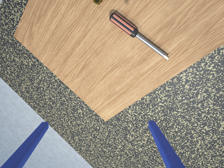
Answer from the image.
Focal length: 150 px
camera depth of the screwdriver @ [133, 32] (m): 0.284
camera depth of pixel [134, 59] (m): 0.327
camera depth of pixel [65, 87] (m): 0.427
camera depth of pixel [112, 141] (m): 0.480
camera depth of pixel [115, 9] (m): 0.290
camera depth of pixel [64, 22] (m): 0.334
